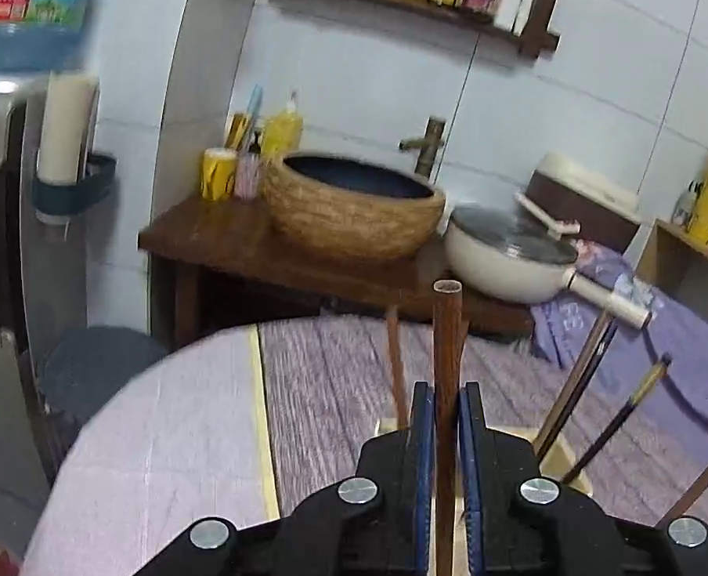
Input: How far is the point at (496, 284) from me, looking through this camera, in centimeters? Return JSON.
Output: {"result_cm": 88.8}
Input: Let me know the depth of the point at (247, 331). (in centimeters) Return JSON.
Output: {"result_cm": 63.3}
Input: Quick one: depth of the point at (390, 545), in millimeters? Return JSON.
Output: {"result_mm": 72}
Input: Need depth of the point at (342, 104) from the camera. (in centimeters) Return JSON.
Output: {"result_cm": 117.3}
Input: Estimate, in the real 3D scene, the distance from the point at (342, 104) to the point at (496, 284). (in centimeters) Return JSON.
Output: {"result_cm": 62.2}
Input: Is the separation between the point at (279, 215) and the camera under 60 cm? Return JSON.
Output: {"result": false}
